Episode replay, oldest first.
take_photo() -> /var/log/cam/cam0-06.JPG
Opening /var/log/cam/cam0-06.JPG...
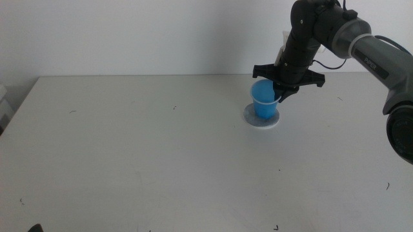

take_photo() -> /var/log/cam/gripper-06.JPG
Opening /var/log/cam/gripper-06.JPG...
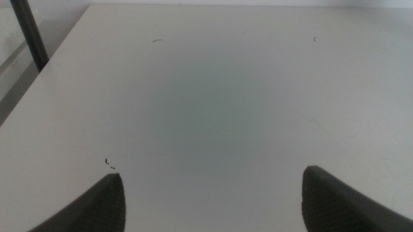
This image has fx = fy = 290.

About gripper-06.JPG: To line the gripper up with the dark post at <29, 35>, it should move 23.4 centimeters left and 2.7 centimeters up.
